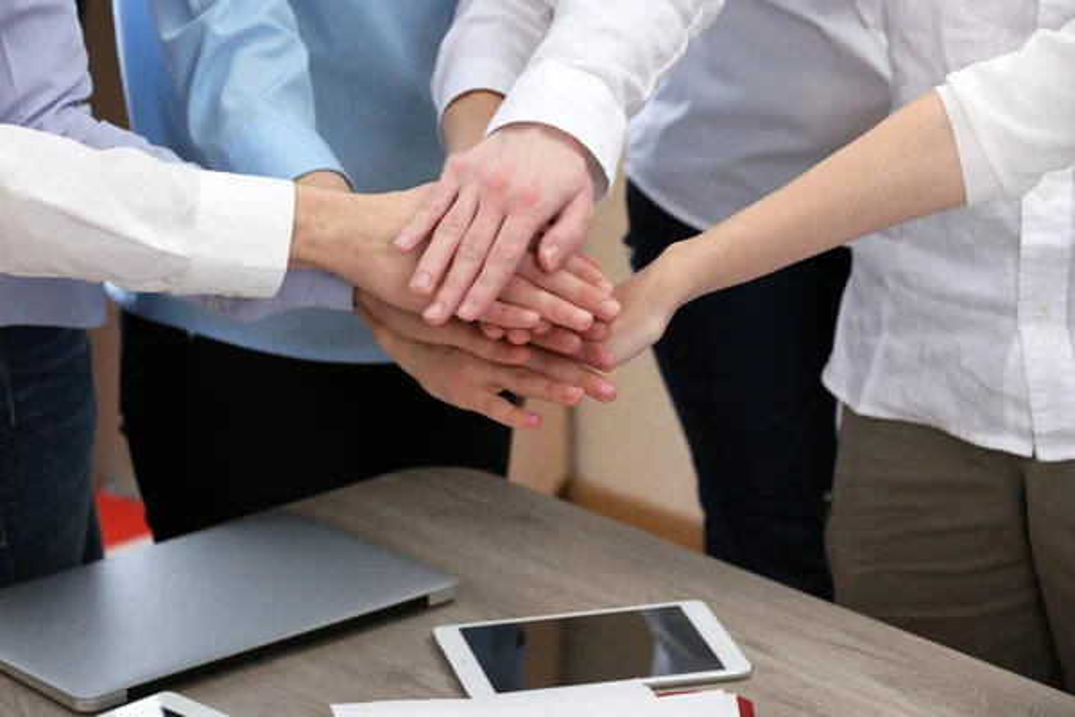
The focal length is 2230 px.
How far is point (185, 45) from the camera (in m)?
1.738
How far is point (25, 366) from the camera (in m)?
1.636
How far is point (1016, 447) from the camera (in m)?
1.613
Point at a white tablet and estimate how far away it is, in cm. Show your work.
Position in the image: (592, 649)
Opposite edges: (445, 653), (735, 646)
Apparent size = √((735 − 445)² + (653 − 646)²) = 290 px
Real size ≈ 19.0 cm
Depth = focal length × real size ÷ apparent size = 2230 × 19.0 ÷ 290 = 146.1 cm
